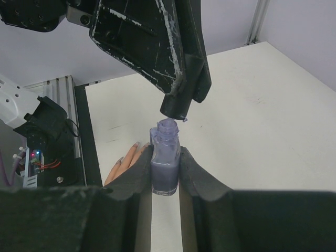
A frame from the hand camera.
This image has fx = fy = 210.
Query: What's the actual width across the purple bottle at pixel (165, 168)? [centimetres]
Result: Approximately 1.7 centimetres
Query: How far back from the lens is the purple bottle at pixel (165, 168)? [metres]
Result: Approximately 0.117 metres
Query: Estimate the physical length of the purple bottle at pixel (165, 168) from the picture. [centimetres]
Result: Approximately 4.7 centimetres
